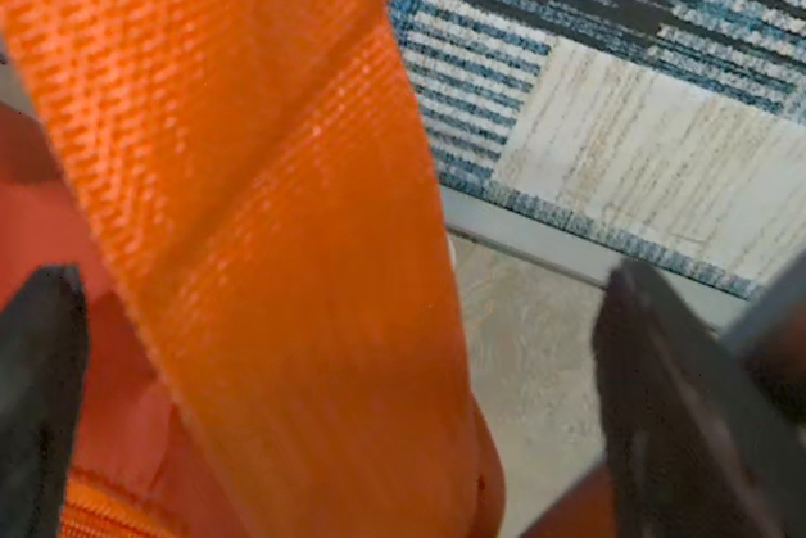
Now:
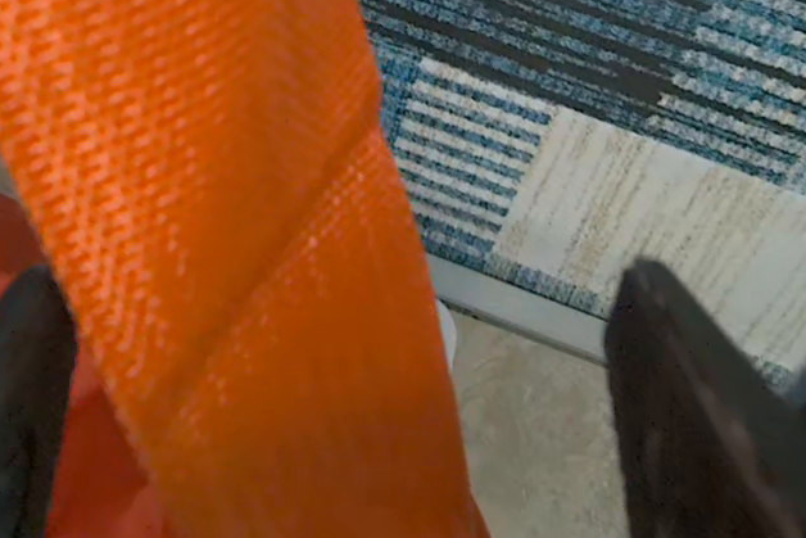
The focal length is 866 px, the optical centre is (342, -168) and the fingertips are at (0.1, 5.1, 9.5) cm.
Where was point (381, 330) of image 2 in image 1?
[386, 225]
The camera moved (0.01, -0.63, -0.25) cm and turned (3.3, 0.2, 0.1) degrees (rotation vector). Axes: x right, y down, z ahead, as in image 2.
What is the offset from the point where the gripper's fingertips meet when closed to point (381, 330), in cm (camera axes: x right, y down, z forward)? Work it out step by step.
Match in image 1: (386, 225)
Lens distortion: small, but non-square pixels can throw off triangulation
Estimated depth ≈ 10.3 cm
Right of the camera ≈ 0.5 cm
Down from the camera ≈ 5.5 cm
Offset = (right, down, depth) − fingertips = (0.5, 5.5, 10.3) − (0.1, 5.1, 9.5) = (0.4, 0.4, 0.8) cm
Between the fingers? yes
